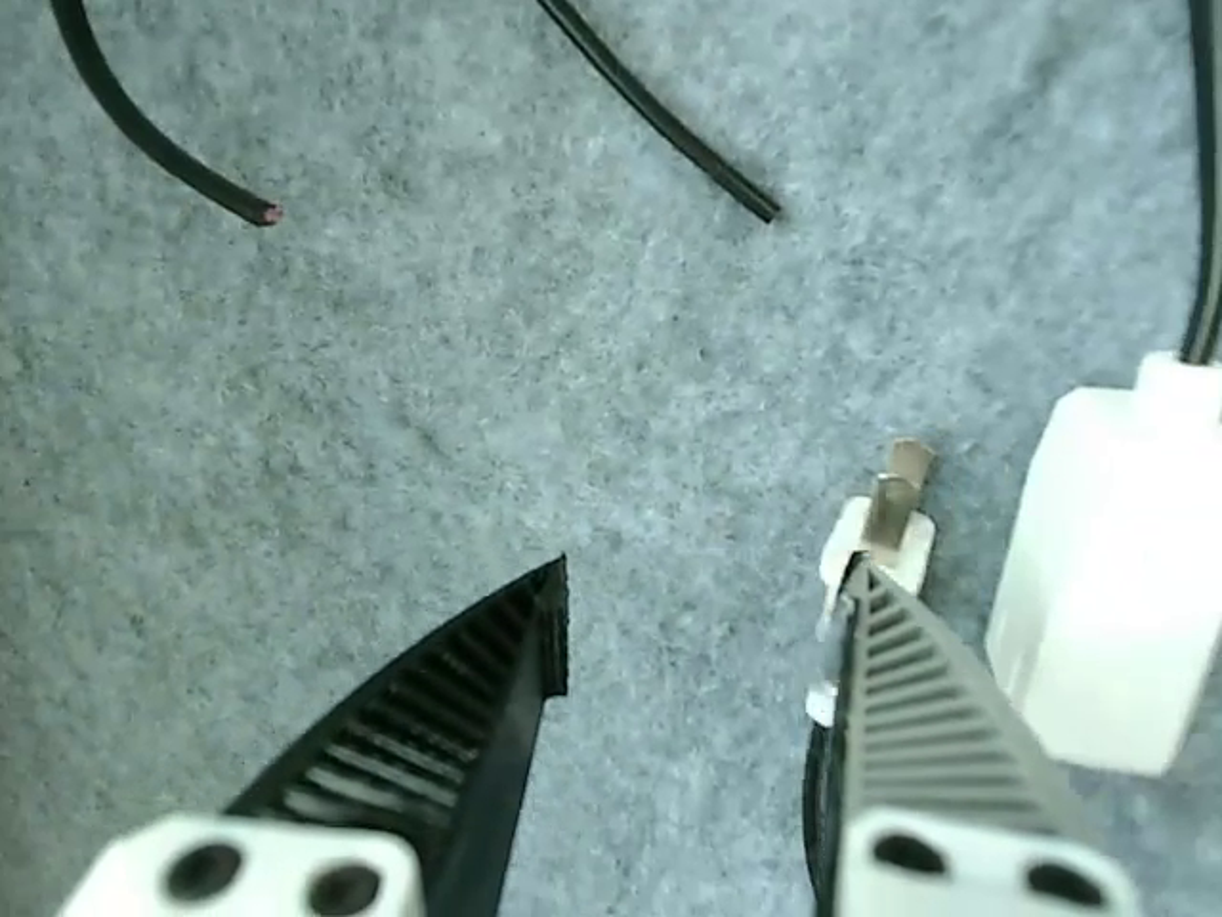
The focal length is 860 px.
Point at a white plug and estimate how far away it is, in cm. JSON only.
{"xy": [1104, 621], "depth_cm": 11.3}
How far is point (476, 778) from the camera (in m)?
0.088
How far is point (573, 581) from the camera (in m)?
0.168
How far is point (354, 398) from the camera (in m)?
0.169
